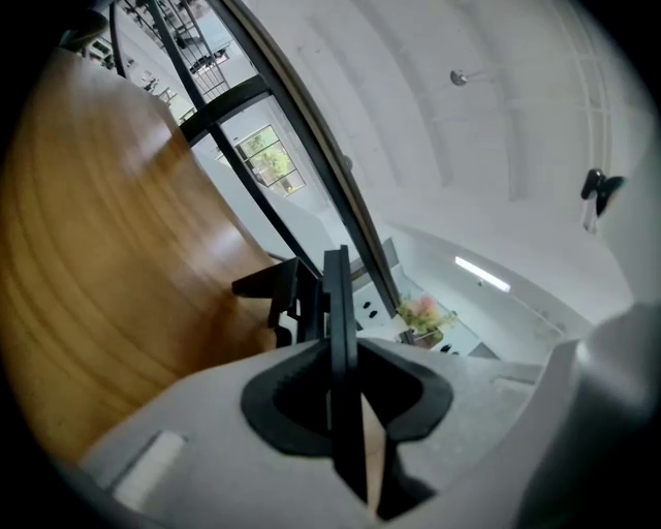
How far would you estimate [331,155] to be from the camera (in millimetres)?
360

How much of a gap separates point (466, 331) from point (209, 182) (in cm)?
412.4

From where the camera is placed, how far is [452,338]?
2.643 metres

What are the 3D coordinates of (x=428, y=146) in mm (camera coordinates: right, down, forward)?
(1847, -2352, 2400)

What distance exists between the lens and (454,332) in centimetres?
269.0

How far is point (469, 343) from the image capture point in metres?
2.376

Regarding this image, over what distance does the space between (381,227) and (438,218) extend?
1476 mm

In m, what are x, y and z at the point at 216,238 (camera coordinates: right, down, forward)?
(-0.173, -0.038, 0.193)

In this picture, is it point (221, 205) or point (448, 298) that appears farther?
point (448, 298)

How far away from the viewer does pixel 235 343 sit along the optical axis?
133 millimetres

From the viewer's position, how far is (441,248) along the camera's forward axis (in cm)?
212.5

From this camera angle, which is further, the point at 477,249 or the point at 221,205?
the point at 477,249

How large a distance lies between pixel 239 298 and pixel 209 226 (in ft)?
0.374

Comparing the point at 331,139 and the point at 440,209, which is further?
the point at 440,209

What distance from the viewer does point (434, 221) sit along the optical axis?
2288 millimetres

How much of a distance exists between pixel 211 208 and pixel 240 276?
129mm

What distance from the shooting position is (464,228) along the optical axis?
1.797m

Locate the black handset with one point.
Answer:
[338, 340]
